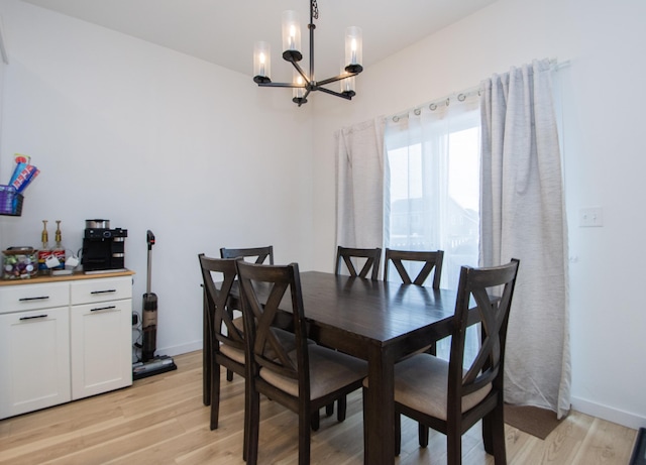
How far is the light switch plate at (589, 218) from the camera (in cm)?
189.4
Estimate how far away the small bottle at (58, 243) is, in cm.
225.0
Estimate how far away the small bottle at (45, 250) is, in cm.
215.4
